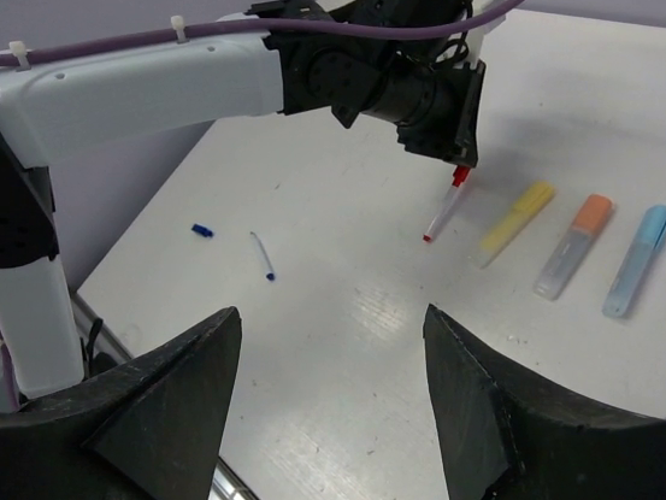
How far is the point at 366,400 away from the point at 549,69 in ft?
1.52

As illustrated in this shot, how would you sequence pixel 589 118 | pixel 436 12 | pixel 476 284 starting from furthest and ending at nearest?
pixel 589 118 → pixel 476 284 → pixel 436 12

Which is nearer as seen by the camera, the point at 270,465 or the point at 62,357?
the point at 62,357

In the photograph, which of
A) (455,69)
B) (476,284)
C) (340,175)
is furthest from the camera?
(340,175)

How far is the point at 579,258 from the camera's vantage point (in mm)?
460

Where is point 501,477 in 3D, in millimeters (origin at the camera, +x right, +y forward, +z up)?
(26, 70, -34)

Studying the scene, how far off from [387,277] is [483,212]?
5.21 inches

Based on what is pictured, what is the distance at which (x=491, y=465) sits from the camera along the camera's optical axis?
0.245 feet

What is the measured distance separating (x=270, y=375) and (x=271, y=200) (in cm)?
25.5

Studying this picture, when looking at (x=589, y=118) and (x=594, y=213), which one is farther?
(x=589, y=118)

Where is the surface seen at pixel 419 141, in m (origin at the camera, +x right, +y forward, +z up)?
(0.089, 0.485, 0.111)

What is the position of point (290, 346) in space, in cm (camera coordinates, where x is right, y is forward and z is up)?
(-5.0, 55.9, -11.4)

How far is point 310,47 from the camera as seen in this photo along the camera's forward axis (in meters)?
0.33

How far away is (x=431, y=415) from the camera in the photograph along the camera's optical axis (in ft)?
1.50

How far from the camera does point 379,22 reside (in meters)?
0.36

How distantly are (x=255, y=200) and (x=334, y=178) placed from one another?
12.5 centimetres

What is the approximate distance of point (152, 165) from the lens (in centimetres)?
83.0

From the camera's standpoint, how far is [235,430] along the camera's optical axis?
53.8 centimetres

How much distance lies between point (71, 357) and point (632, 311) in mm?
514

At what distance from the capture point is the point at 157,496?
0.280ft

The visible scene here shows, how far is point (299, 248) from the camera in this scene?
0.62 meters

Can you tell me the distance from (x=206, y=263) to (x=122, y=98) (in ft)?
1.30

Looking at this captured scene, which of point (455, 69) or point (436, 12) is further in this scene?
point (455, 69)
